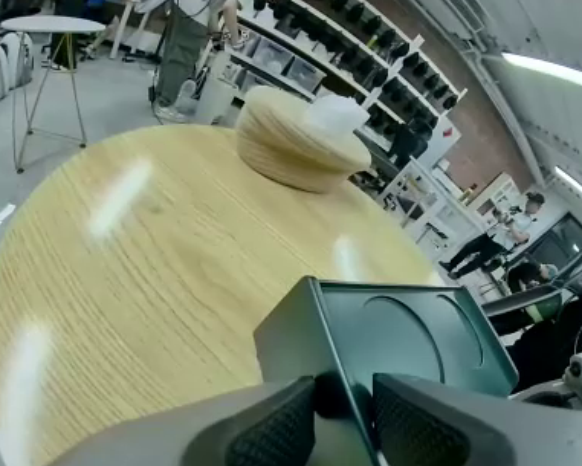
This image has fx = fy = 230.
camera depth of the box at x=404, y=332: 12.3 cm
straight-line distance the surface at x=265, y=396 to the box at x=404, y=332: 9.3 cm
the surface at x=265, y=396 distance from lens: 7.9 cm
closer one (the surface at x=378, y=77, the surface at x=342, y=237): The surface at x=342, y=237
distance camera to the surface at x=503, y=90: 287.6 cm
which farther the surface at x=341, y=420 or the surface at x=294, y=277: The surface at x=294, y=277
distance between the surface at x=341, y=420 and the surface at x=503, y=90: 545.0 cm
